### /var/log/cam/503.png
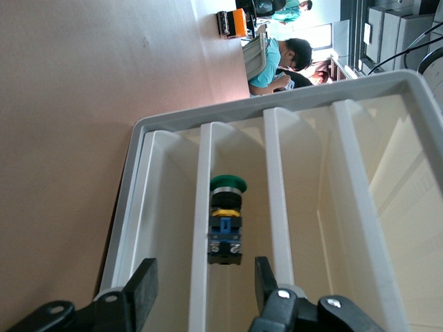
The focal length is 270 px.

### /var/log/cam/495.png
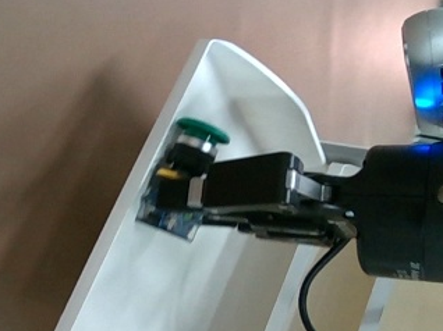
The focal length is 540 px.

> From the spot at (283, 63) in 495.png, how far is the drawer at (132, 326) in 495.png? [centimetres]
The distance is about 43.3 cm.
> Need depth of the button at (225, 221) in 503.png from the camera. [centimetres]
About 22.8 cm from the camera.
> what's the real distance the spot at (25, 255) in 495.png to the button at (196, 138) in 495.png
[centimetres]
Roughly 15.2 cm.
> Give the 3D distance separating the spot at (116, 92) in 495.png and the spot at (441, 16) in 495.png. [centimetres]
approx 23.5 cm
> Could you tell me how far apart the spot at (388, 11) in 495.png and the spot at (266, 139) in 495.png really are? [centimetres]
It comes to 73.0 cm.
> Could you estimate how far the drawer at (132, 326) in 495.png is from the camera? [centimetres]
38.1 cm.
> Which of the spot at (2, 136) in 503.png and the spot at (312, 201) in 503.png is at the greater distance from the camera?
That would be the spot at (312, 201) in 503.png.
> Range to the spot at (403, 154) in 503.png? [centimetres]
25.9 cm.
